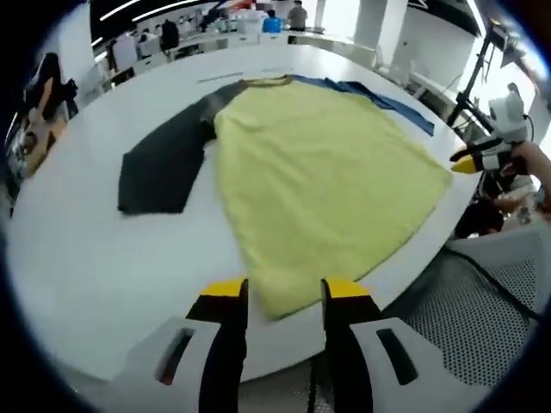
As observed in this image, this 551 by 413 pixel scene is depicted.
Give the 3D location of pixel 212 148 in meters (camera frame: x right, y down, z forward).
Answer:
(-0.092, -0.070, 0.218)

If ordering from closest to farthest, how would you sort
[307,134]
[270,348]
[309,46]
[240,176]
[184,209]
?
[270,348], [184,209], [240,176], [307,134], [309,46]

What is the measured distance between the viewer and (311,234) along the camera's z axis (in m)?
0.16

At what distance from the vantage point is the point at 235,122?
0.778ft

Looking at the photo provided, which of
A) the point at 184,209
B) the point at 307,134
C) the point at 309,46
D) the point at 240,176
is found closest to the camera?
the point at 184,209

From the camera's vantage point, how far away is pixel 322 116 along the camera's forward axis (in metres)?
0.28

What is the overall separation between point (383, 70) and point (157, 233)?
12.320ft

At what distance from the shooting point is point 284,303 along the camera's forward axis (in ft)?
0.42

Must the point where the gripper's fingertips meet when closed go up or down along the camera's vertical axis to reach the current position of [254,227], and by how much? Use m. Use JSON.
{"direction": "up", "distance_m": 0.028}

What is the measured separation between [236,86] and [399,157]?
0.35 metres

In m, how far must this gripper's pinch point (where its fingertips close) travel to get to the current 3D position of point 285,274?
0.02

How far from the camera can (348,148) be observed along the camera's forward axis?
0.769 ft

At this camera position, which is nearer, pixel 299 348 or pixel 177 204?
pixel 299 348

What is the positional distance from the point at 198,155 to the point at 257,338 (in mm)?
211

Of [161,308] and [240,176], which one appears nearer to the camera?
[161,308]

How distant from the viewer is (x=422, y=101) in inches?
57.74

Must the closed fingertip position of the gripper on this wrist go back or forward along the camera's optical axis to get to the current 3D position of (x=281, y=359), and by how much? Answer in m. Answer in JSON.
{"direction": "back", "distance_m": 0.023}

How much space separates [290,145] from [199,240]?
15.5cm

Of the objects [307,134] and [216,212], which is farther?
[307,134]

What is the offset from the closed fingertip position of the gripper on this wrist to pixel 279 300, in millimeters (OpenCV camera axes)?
(0, 26, 4)

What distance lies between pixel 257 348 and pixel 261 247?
87 millimetres

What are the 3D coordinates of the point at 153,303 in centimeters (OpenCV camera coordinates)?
(-11.4, 8.9, 11.2)

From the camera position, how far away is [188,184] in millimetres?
184

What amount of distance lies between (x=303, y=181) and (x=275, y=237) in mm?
70

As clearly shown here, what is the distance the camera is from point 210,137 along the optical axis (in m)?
0.23

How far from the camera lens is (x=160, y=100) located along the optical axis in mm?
318

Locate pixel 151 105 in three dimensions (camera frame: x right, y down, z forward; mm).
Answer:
(-313, -232, 306)
